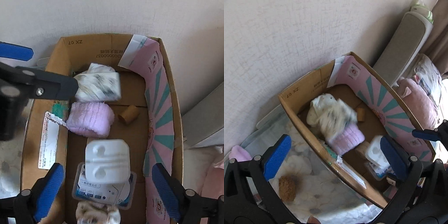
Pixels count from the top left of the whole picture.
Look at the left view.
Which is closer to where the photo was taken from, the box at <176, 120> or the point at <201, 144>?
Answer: box at <176, 120>
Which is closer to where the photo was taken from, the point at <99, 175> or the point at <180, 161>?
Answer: point at <180, 161>
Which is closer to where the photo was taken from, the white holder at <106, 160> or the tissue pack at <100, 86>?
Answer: white holder
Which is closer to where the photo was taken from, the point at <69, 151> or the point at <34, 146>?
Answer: point at <34, 146>
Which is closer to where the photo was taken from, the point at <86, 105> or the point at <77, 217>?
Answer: point at <77, 217>
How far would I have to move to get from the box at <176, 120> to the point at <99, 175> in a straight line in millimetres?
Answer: 127
